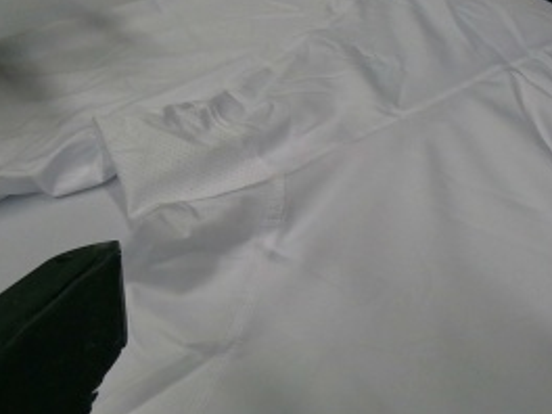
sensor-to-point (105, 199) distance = 231 millimetres
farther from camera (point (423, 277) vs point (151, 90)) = point (151, 90)
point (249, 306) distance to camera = 172 millimetres
